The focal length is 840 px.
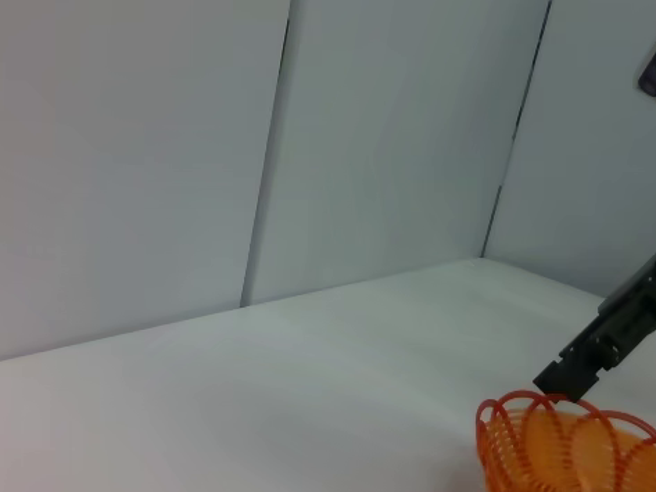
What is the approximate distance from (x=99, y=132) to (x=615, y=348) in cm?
30.9

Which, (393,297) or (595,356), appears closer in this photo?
(595,356)

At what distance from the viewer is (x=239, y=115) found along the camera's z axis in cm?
55.4

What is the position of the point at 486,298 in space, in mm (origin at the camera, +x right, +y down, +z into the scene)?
(148, 49, 798)

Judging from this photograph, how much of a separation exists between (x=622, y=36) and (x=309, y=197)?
1.303ft

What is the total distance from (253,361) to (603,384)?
27.3 centimetres

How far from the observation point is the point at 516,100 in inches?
34.96

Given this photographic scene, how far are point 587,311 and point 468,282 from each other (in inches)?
4.54

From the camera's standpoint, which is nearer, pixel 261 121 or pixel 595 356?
pixel 595 356

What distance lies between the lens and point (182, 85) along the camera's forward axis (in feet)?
1.656

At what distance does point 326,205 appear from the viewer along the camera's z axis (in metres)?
0.673

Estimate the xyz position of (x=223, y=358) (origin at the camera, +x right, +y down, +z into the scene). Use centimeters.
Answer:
(-6.7, 7.2, 54.1)

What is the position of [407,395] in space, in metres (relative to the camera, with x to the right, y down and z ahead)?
(0.051, 0.096, 0.546)

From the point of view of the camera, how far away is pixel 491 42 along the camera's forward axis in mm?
796

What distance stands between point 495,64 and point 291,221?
0.301 metres

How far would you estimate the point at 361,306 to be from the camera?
0.696m

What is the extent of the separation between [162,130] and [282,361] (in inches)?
6.67

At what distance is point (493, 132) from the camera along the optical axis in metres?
0.866

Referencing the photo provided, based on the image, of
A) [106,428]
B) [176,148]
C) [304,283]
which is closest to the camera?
[106,428]

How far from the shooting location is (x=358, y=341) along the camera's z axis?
62.1 cm

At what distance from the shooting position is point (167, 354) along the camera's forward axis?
0.530 metres

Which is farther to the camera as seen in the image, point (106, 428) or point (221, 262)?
point (221, 262)

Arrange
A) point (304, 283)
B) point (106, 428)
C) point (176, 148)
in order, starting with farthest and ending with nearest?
1. point (304, 283)
2. point (176, 148)
3. point (106, 428)
